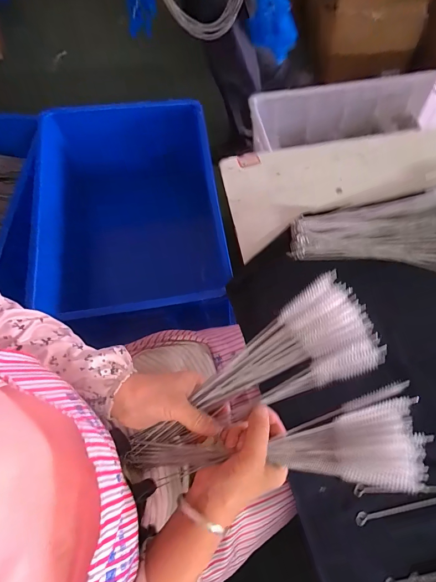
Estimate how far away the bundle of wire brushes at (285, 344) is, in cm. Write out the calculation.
Edge pixels: (135, 463), (345, 285)
Physical size ≈ 30.0 cm
Size in the image = √((345 - 135)² + (463 - 285)²) = 275 px
Focal length ≈ 320 px
Depth = focal length · physical size / size in the image = 320 · 30.0 / 275 = 34.9 cm
